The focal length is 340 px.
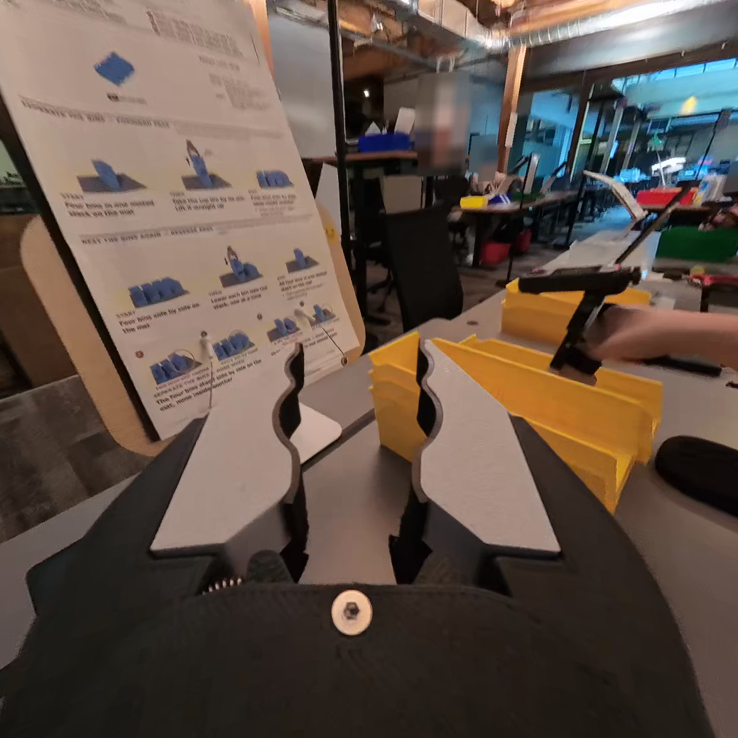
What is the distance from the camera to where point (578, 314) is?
16.92 inches

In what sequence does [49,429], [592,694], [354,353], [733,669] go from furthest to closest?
[49,429]
[354,353]
[733,669]
[592,694]

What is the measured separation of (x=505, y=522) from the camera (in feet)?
0.218

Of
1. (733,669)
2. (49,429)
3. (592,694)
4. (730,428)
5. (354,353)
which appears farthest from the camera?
(49,429)

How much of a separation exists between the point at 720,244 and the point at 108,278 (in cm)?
234.6

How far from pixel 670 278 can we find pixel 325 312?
1.626m

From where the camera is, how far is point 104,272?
11.64 inches

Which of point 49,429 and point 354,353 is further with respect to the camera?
point 49,429

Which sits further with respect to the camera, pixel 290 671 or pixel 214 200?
pixel 214 200

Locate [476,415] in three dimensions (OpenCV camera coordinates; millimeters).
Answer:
(29, 13, 93)

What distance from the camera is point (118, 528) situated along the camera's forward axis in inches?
2.53

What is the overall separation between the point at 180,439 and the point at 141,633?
0.148 ft

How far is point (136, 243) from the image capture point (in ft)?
1.030

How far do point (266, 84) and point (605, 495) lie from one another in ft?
1.907

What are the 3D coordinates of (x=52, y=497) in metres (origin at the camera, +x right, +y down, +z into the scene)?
(-1.259, 0.512, 1.332)

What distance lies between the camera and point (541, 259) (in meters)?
4.858

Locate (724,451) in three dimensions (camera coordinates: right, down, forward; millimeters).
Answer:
(489, 114, 480)

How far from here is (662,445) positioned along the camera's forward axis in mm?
497

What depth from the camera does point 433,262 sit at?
1.250 m

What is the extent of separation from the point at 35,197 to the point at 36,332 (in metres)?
2.434

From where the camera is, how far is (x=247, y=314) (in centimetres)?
39.0

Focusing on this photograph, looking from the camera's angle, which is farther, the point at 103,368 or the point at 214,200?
the point at 214,200

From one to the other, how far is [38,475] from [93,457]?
199mm
